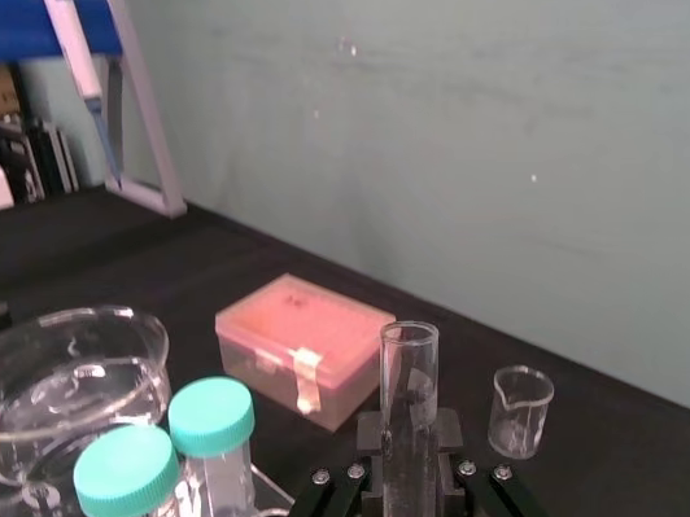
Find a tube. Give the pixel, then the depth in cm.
[410, 369], 15.2 cm

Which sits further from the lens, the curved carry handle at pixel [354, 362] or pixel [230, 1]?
not in the image

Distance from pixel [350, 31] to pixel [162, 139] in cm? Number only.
33.7

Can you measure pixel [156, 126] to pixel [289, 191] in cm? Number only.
38.1

